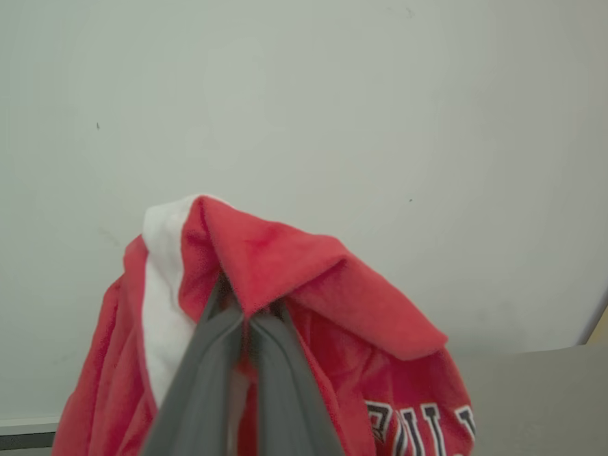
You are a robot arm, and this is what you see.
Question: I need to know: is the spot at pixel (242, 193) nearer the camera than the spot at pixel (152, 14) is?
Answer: No

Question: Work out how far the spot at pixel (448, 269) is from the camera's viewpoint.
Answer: 722 millimetres

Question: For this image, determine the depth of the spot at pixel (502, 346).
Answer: 870 millimetres

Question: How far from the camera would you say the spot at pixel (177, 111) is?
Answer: 457 millimetres

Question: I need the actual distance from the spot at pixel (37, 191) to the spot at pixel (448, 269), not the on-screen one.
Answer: 742 millimetres

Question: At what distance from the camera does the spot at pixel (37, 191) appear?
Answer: 416 millimetres

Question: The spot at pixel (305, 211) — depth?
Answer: 573 millimetres

